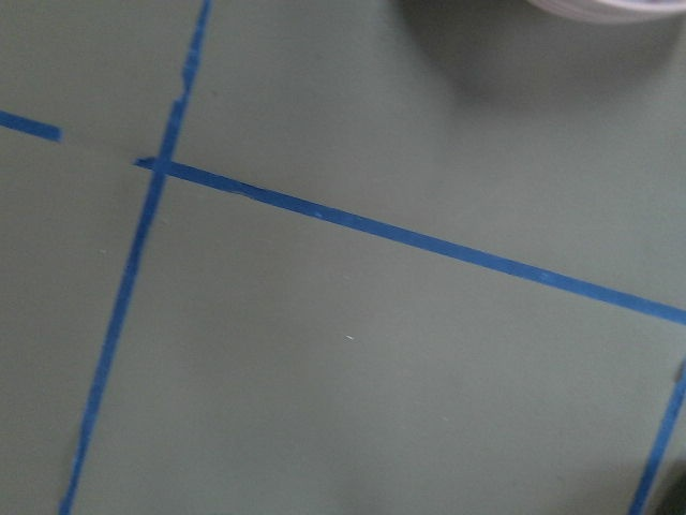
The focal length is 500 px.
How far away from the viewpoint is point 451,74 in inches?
13.27

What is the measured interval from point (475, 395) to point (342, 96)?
230 millimetres

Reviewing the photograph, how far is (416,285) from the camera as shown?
0.35 meters

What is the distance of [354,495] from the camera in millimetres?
360

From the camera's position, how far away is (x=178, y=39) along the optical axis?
333 mm

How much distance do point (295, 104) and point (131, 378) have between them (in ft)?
0.73

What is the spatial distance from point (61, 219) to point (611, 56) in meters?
0.39

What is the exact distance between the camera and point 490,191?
0.34m

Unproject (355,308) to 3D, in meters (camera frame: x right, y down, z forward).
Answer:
(0.008, 0.037, 0.349)

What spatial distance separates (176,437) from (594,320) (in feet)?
1.01

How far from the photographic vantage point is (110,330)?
348 millimetres

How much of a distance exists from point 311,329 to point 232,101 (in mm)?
166

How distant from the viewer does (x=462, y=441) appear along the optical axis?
14.09 inches

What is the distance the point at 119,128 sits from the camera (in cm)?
33.7

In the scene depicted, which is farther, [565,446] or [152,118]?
[565,446]

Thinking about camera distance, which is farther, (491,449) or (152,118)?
(491,449)

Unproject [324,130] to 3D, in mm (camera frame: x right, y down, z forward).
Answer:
(-14, -86, 339)

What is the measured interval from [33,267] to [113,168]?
0.292 feet

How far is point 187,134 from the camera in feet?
1.11

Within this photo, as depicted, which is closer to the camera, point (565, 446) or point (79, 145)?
point (79, 145)

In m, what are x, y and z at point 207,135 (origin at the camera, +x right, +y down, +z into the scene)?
(-0.093, -0.082, 0.338)
